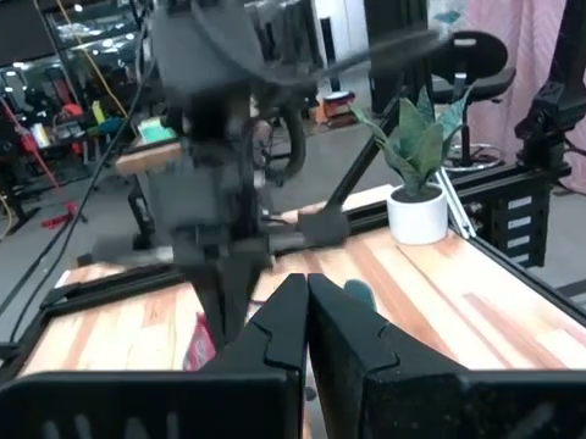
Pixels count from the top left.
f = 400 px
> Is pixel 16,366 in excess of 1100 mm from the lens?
no
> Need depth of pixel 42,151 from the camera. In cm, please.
364.2 cm
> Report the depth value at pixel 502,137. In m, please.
2.537 m
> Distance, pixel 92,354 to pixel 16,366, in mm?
119 mm
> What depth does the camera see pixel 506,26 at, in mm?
2336 mm
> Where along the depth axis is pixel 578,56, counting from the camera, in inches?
26.1 in
